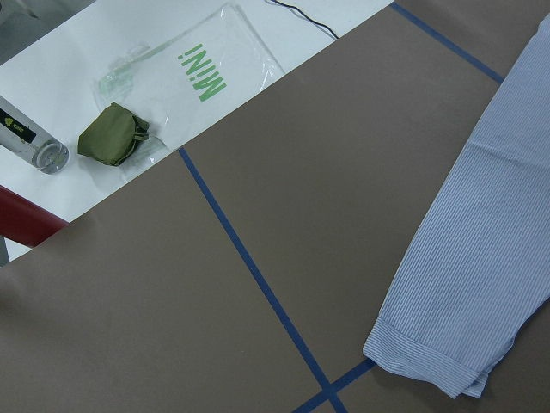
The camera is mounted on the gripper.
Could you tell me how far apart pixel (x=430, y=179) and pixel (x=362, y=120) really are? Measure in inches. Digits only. 5.0
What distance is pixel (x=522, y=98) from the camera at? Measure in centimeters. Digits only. 49.8
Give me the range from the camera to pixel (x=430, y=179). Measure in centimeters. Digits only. 48.8
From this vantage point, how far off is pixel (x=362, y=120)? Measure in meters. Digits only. 0.549
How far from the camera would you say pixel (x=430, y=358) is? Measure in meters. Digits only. 0.401
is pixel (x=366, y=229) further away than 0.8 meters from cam No
